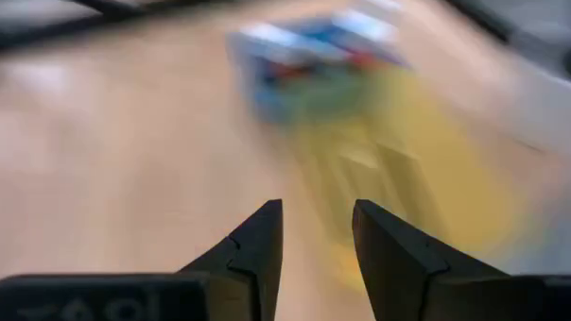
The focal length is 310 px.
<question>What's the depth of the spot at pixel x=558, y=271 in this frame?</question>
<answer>0.210 metres</answer>
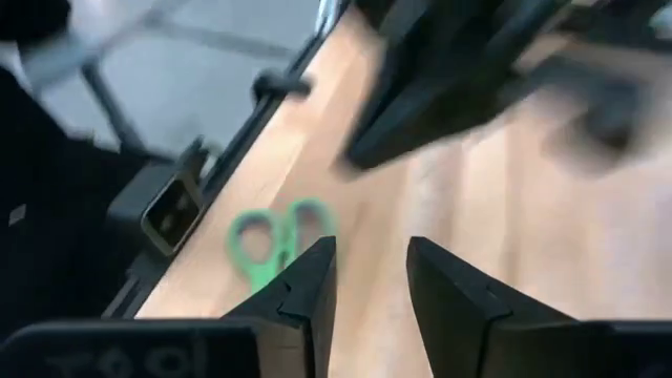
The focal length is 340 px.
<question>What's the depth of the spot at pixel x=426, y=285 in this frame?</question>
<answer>0.087 metres</answer>
